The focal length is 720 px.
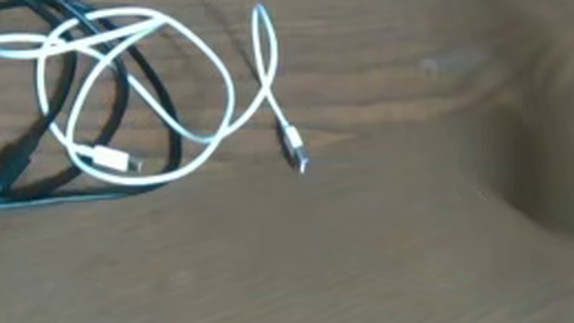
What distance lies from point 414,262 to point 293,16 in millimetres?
185

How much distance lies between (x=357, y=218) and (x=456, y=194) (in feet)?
0.33

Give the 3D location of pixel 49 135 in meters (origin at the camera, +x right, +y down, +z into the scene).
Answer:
(-0.119, -0.012, 0.367)

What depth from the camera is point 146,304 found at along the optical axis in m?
0.36

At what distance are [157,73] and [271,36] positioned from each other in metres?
0.09

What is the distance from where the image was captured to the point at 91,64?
1.298 ft

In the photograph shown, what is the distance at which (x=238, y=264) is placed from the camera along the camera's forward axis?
396 millimetres

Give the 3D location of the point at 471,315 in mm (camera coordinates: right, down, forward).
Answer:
(127, 106, 480)

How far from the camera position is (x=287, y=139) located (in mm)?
449

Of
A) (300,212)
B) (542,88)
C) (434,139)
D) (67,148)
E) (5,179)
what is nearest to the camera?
(5,179)

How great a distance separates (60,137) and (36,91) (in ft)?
0.09

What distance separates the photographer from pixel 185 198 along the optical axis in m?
0.40

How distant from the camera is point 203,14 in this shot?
45.5 centimetres

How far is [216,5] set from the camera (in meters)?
0.46

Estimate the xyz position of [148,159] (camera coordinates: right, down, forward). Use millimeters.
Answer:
(-75, 0, 392)

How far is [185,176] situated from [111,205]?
1.91 inches

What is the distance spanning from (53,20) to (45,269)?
136 millimetres

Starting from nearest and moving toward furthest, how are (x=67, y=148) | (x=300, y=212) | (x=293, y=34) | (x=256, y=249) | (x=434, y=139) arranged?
(x=67, y=148), (x=256, y=249), (x=300, y=212), (x=293, y=34), (x=434, y=139)

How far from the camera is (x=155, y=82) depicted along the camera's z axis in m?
0.41

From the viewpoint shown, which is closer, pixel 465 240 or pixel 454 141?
pixel 465 240

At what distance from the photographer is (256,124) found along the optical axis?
0.44 metres

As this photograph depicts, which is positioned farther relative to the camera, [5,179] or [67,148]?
[67,148]

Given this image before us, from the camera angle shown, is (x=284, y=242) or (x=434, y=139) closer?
(x=284, y=242)
